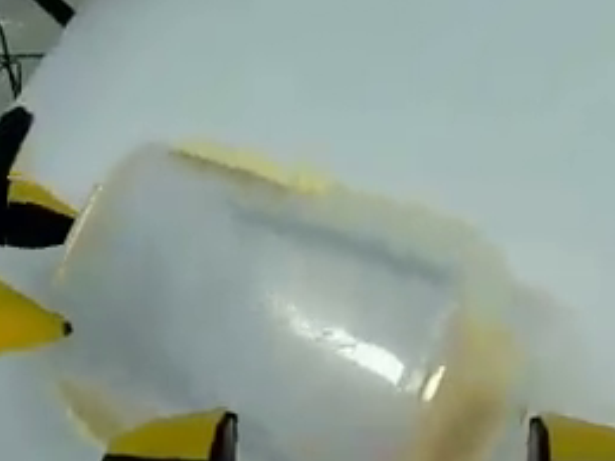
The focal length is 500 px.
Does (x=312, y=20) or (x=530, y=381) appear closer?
(x=530, y=381)

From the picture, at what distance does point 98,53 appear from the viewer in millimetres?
463

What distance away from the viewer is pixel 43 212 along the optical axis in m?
0.212

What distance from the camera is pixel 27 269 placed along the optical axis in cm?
36.7

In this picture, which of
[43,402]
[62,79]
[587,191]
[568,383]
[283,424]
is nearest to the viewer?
[568,383]

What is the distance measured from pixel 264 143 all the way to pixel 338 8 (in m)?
0.105

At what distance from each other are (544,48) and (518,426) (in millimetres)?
174

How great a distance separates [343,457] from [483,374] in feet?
0.215

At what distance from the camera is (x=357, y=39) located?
0.914 ft

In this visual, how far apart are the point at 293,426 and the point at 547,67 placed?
0.201 meters

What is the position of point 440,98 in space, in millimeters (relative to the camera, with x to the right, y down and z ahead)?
(65, -64, 233)

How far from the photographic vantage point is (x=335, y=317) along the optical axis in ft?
0.701

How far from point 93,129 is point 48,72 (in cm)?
21.1

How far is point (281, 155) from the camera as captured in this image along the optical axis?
0.270m

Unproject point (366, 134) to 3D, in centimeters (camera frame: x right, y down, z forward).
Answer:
(3.0, -4.8, 24.7)

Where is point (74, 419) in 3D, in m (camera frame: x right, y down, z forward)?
(-0.148, 0.121, 0.276)

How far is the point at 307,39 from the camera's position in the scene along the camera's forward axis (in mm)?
300

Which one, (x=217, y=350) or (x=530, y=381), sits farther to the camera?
(x=217, y=350)

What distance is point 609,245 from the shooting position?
167 mm

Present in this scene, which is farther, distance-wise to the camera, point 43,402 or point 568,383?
point 43,402

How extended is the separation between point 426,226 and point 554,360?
79 mm

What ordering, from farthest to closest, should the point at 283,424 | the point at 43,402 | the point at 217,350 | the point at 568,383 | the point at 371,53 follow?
the point at 43,402 → the point at 371,53 → the point at 217,350 → the point at 283,424 → the point at 568,383

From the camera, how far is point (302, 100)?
28.0 centimetres
